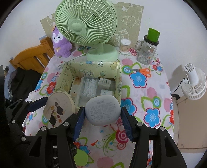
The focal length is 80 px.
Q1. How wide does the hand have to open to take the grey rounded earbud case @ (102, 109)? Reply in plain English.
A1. Maybe 5.1 centimetres.

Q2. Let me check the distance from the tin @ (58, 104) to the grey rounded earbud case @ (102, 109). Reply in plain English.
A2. Close to 9.2 centimetres.

